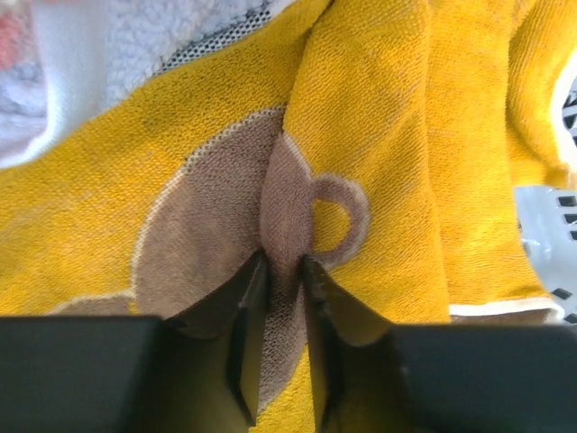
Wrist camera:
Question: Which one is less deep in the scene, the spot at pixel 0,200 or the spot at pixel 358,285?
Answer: the spot at pixel 0,200

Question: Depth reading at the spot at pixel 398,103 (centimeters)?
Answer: 12.0 cm

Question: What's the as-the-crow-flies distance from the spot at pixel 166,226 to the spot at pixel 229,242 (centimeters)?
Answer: 2.4 cm

